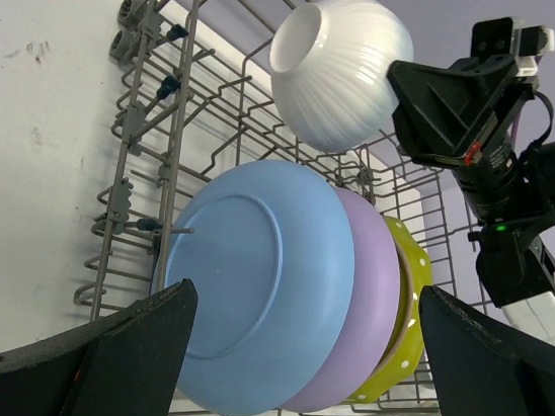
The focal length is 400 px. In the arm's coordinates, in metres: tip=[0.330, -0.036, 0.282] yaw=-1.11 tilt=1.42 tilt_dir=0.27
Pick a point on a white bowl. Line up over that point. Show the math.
White bowl: pixel (335, 48)
Spot straight below the gripper: (37, 358)
Error right in the image ≈ 0.038 m
Error up in the image ≈ 0.185 m
Image right, in the arm's axes = (cos(yaw), sin(yaw)) = (cos(-1.11), sin(-1.11)) = (0.445, -0.896)
Image up, in the arm's axes = (-sin(yaw), cos(yaw)) = (0.896, 0.445)
Move = error right × image right + error up × image up = 0.038 × (0.445, -0.896) + 0.185 × (0.896, 0.445) = (0.183, 0.048) m
Target = tip + move = (0.330, -0.036) + (0.183, 0.048) = (0.513, 0.012) m
Distance to move = √(0.183² + 0.048²) = 0.189 m
Lined up already (within 0.02 m)? 0.189 ≥ 0.02, so no
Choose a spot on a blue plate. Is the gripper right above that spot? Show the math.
Blue plate: pixel (267, 255)
Spot straight below the gripper: (37, 358)
Error right in the image ≈ 0.055 m
Error up in the image ≈ 0.057 m
Image right, in the arm's axes = (cos(yaw), sin(yaw)) = (cos(-1.11), sin(-1.11)) = (0.445, -0.896)
Image up, in the arm's axes = (-sin(yaw), cos(yaw)) = (0.896, 0.445)
Move = error right × image right + error up × image up = 0.055 × (0.445, -0.896) + 0.057 × (0.896, 0.445) = (0.076, -0.024) m
Target = tip + move = (0.330, -0.036) + (0.076, -0.024) = (0.406, -0.060) m
Distance to move = √(0.076² + (-0.024)²) = 0.080 m
Lined up (within 0.02 m)? 0.080 ≥ 0.02, so no
